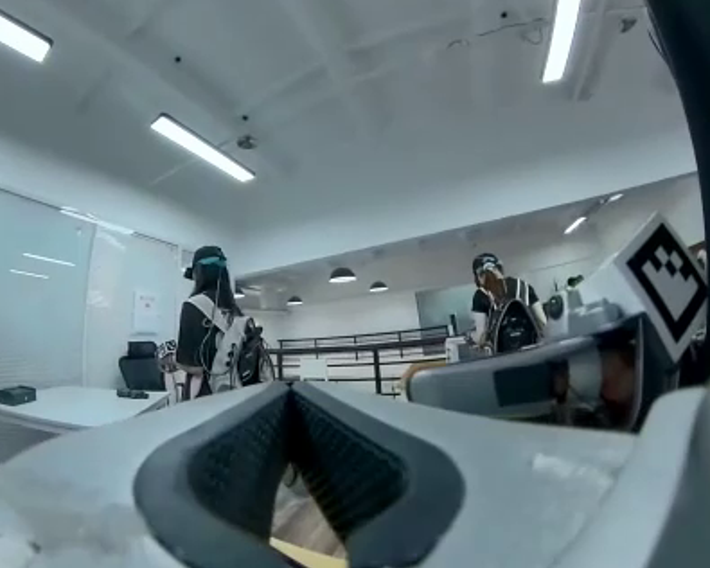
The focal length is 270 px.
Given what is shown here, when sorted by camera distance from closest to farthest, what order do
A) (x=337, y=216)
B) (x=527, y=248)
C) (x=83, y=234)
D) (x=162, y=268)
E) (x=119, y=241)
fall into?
(x=83, y=234)
(x=119, y=241)
(x=162, y=268)
(x=337, y=216)
(x=527, y=248)

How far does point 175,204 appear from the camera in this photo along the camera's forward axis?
2767 millimetres

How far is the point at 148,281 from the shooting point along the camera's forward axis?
233.1 centimetres

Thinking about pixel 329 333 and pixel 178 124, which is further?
pixel 329 333

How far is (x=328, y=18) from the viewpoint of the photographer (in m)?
1.703

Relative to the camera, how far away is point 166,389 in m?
2.199

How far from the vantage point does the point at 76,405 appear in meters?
1.016

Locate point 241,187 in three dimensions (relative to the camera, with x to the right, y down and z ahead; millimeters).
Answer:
(-1735, -1506, 3803)

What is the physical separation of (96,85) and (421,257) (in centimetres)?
630.4

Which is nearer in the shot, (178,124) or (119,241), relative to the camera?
(178,124)

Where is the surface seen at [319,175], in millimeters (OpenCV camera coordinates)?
(-455, -1505, 3555)

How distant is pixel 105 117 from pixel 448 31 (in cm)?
368.3

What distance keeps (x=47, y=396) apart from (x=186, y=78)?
2.970 meters

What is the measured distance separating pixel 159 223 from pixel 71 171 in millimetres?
1145

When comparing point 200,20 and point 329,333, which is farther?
point 329,333

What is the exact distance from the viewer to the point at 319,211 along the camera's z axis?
3505 mm

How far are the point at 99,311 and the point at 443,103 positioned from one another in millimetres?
4428

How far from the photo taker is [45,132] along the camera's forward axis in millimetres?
1198

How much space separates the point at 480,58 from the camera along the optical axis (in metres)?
2.329

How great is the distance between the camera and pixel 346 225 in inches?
132.84

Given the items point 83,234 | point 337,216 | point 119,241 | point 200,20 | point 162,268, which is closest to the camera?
point 200,20

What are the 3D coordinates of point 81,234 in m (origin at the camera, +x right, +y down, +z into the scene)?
(-2.451, -0.382, 1.647)

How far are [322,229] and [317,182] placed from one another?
2.303 feet
